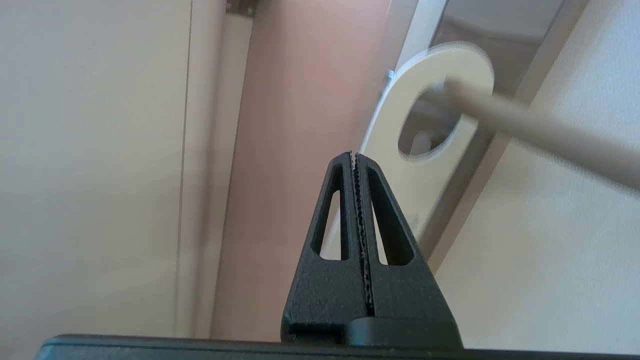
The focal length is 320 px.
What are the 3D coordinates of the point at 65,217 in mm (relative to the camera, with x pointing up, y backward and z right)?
(-53, -460, -370)

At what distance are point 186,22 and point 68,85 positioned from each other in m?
0.164

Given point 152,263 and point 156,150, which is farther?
point 152,263

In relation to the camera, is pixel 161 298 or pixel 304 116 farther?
pixel 161 298

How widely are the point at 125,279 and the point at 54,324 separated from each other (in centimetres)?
12.1

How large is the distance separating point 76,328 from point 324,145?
0.556 meters

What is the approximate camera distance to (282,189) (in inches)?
19.88

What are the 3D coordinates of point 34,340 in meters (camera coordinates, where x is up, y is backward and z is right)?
(-0.261, -0.521, -0.469)

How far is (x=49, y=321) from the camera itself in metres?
0.524

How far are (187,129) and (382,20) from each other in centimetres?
34.4

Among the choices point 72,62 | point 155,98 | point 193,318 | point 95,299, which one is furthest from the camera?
point 193,318

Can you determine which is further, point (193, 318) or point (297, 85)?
point (193, 318)

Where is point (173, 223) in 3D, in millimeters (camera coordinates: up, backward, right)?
(-77, -585, -269)

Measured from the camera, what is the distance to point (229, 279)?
0.741m

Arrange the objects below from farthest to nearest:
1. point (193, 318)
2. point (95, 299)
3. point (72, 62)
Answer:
point (193, 318) → point (95, 299) → point (72, 62)

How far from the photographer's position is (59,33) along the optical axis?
0.356 metres

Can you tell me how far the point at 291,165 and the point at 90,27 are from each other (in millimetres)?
293

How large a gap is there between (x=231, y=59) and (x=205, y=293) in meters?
0.557

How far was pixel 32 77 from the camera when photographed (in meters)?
0.362

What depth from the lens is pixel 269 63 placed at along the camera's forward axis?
19.38 inches

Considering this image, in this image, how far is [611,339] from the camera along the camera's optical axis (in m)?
0.132

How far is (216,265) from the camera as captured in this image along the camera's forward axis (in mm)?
783

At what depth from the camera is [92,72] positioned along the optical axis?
39.2 cm
